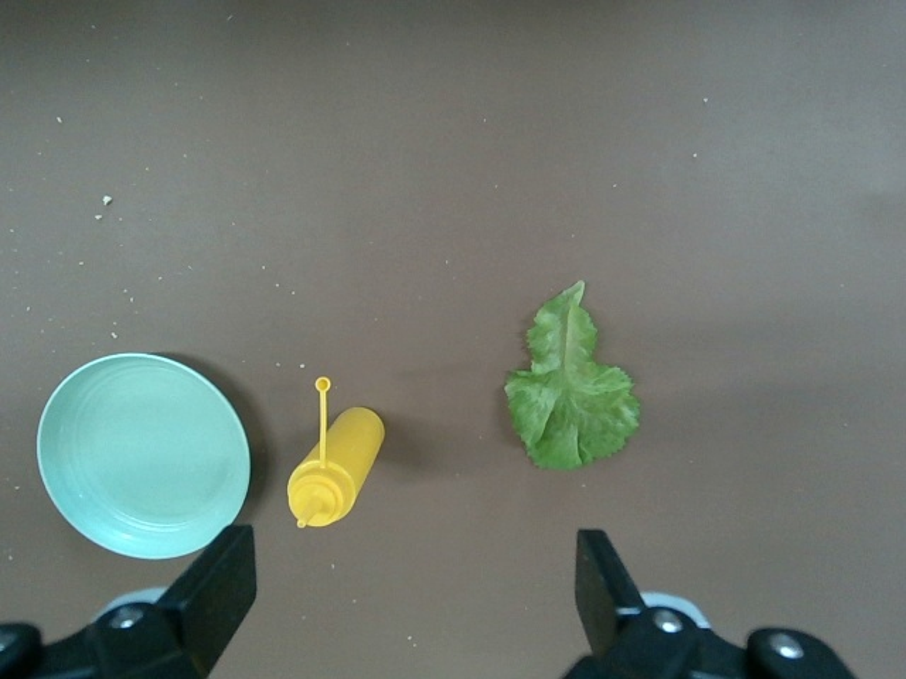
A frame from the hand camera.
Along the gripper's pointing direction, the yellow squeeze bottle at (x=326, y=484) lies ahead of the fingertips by 19.7 centimetres.
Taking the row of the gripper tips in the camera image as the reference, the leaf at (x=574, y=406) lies above it.
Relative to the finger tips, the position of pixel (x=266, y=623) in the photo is lower.
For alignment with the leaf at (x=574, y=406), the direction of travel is right.
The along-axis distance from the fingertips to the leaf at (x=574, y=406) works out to 33.0 centimetres.
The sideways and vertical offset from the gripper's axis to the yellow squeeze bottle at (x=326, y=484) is 7.4 centimetres left and 5.8 centimetres down.
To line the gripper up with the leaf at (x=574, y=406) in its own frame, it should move 12.0 centimetres right and 3.7 centimetres down.
